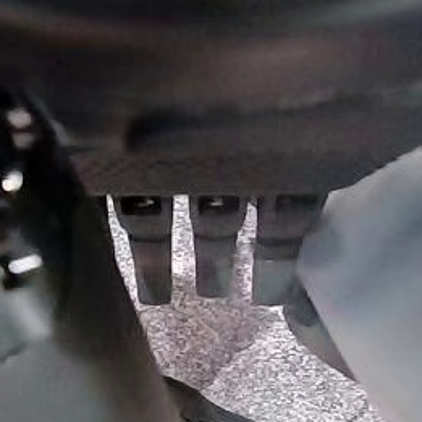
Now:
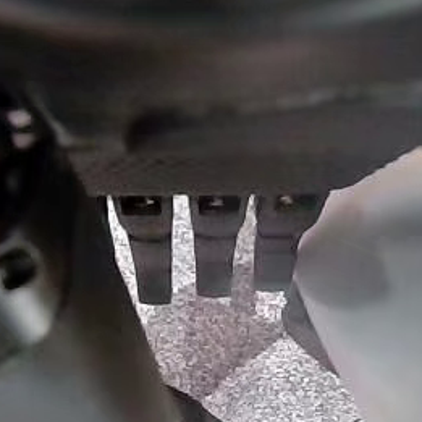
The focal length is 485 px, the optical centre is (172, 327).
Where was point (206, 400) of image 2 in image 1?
[203, 387]
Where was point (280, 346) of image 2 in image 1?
[276, 327]
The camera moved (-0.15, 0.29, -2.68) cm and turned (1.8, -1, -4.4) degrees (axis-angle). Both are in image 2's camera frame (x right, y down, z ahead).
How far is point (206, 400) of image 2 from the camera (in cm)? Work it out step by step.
Same point in image 1: (203, 387)
Lens distortion: small
With the camera's turn undone = (203, 387) rotated by (-1.8, 1, 4.4) degrees = (206, 405)
Disparity in y = 405 - 400 = 5 px, too small to triangulate
Estimated depth ~ 62.6 cm
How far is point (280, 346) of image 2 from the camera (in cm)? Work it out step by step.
Same point in image 1: (276, 327)
Lens distortion: small
With the camera's turn undone = (276, 327) rotated by (-1.8, 1, 4.4) degrees = (284, 351)
Disparity in y = 351 - 346 = 5 px, too small to triangulate
Estimated depth ~ 58.5 cm
